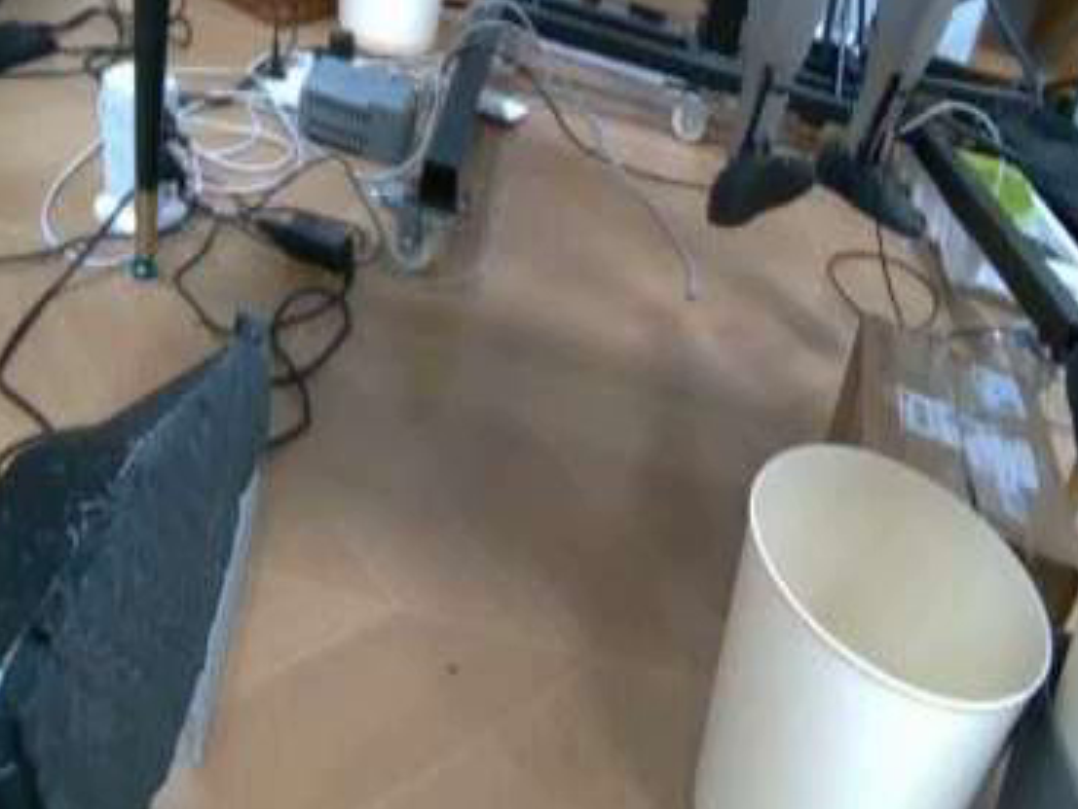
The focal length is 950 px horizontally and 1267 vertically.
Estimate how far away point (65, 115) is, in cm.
147.9
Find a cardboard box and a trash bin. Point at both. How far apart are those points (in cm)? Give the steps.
Cardboard box: pixel (939, 404), depth ≈ 99.8 cm
Trash bin: pixel (892, 728), depth ≈ 61.5 cm
Offset across the image ≈ 22.9 cm
Depth offset = 99.8 - 61.5 = 38.3 cm
Distance = √(offset across the image² + depth offset²) = √(22.9² + 38.3²) = 44.6 cm
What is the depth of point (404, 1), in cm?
190.5
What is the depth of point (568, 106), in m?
2.014
